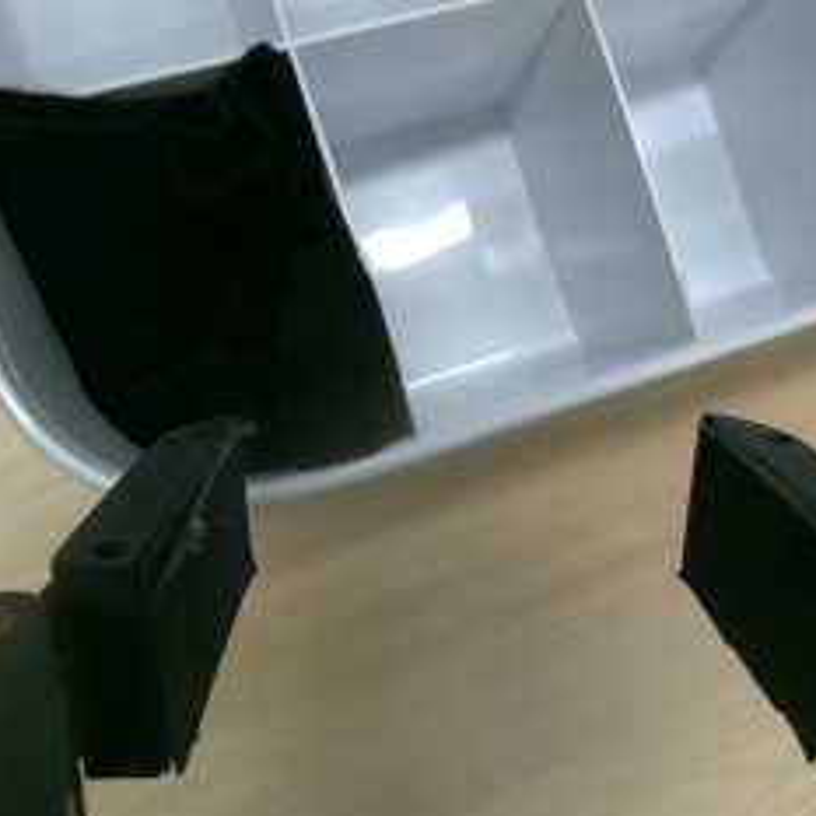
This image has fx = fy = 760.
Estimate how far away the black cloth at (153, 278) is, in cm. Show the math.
Physical size ≈ 5.6 cm
Endpoints: (50, 316), (339, 211)
Size in the image = √((339 − 50)² + (316 − 211)²) = 307 px
Depth = focal length × physical size ÷ size in the image = 760 × 5.6 ÷ 307 = 13.9 cm
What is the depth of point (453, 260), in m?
0.200
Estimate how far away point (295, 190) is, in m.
0.139
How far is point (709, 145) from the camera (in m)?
0.215
